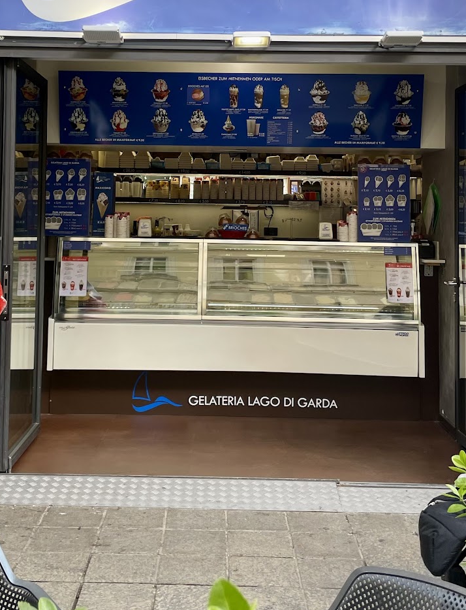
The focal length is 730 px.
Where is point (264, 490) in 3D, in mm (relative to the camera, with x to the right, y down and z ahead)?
(182, 1044, 4233)

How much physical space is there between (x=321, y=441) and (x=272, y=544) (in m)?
1.90

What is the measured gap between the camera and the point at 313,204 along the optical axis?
756 centimetres

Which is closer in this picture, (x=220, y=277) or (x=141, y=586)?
(x=141, y=586)

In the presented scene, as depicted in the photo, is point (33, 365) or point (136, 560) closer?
point (136, 560)

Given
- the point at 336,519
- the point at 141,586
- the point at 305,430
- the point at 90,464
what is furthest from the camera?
the point at 305,430

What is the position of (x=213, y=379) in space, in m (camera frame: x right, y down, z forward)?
(-0.16, 0.60, 6.00)

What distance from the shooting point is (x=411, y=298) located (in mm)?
5817

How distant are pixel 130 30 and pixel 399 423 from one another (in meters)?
3.71

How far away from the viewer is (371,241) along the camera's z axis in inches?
253

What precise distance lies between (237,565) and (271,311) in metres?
2.81

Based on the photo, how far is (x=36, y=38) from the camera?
406cm

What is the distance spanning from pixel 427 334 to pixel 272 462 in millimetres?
1875

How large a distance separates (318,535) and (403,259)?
2.80m

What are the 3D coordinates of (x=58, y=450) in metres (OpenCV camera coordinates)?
(-1.19, 0.98, 5.10)

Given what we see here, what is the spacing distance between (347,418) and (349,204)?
2.40 metres

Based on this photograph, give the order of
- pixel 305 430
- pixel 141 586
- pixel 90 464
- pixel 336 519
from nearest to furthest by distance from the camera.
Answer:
pixel 141 586 → pixel 336 519 → pixel 90 464 → pixel 305 430

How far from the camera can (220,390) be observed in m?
6.00

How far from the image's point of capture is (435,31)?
403 cm

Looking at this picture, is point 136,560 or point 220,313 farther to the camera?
point 220,313

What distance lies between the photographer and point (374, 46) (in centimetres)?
405

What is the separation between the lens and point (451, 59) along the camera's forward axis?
4.05 m

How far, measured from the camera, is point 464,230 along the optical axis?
522 centimetres
